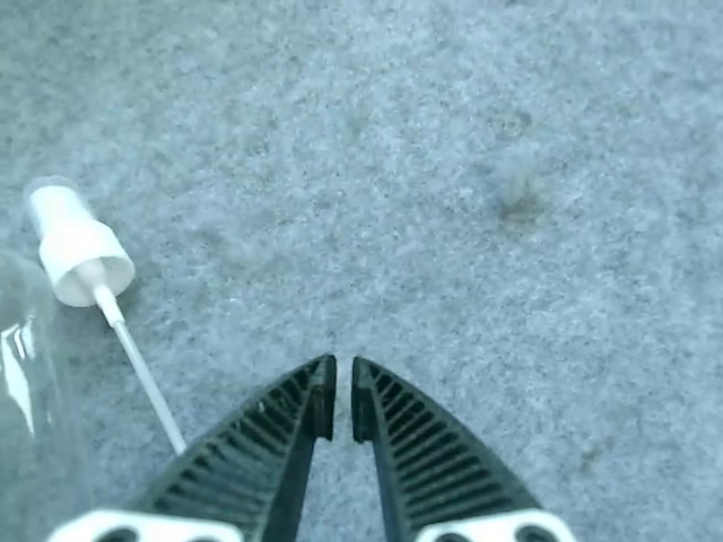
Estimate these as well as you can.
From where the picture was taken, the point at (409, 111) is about 18.9 centimeters away.
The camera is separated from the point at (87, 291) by 15.5 centimeters.
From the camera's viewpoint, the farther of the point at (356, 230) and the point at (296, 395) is the point at (356, 230).
